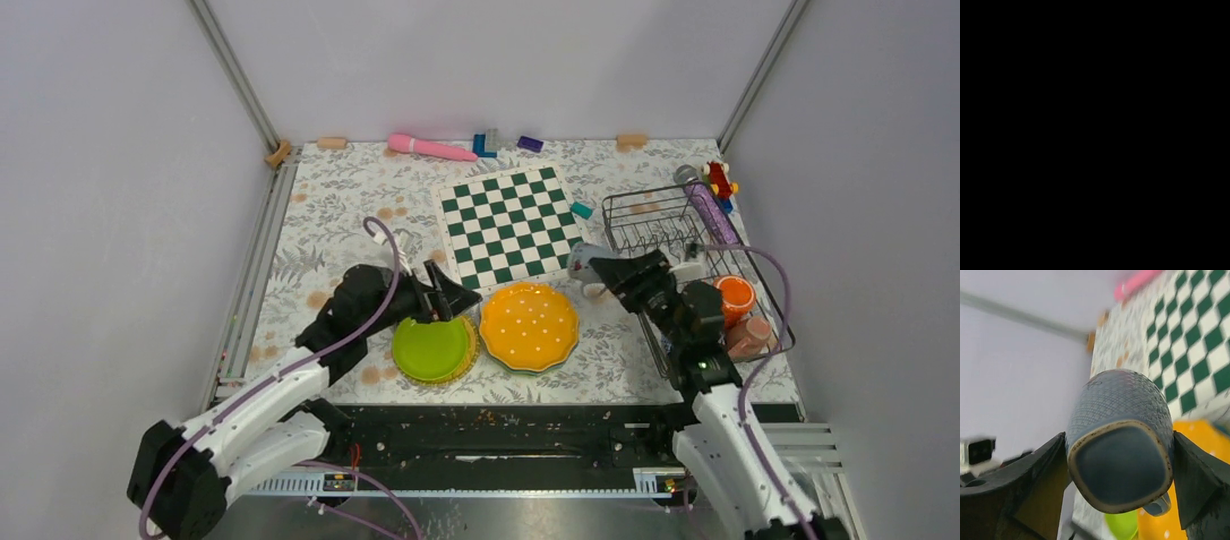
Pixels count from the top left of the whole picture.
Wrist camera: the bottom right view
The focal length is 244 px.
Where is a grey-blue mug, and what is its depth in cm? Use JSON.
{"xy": [1121, 439], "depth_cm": 10.1}
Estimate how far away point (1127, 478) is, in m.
0.106
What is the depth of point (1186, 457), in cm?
11.0
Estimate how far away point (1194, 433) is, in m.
0.307
